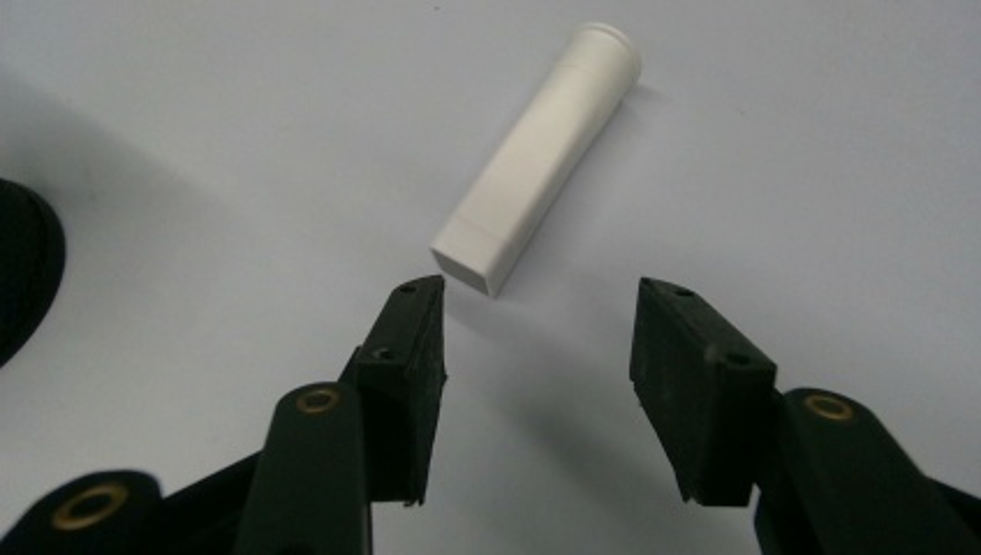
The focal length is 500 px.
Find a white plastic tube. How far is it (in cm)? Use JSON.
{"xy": [482, 239], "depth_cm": 13.7}
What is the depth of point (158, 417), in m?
0.14
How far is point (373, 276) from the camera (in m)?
0.16
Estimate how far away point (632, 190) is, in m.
0.16
